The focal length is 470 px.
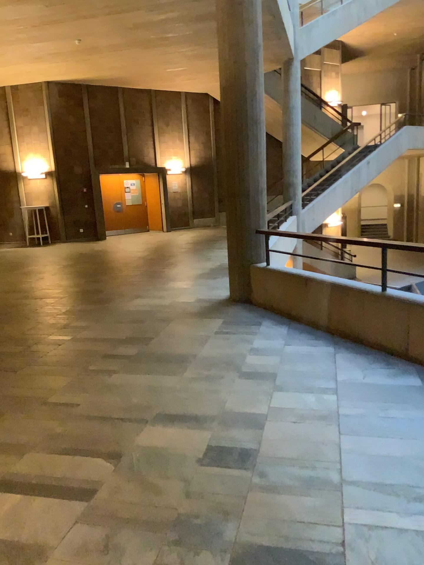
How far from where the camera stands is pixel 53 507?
2.29 meters

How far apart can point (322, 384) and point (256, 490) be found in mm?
1350

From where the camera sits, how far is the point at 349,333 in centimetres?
447

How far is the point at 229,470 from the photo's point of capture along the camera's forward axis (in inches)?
99.3

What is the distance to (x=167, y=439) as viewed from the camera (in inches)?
113

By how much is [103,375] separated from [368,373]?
2.14 metres

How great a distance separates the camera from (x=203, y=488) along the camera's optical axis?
2.39 metres

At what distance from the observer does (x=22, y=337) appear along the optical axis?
495cm

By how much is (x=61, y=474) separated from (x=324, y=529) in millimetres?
1407

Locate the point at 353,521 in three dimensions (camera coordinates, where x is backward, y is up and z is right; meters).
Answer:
(-2.08, -1.09, 0.63)

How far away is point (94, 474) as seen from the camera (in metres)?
2.54

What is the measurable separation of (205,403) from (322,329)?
1.94 m

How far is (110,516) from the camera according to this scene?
7.24ft

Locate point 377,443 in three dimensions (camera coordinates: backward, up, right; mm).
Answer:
(-2689, -960, 955)

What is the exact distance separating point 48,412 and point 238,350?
1.74 m

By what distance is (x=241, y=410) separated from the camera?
3.18 metres

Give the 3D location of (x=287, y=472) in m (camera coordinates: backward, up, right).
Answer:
(-2.47, -1.03, 0.40)
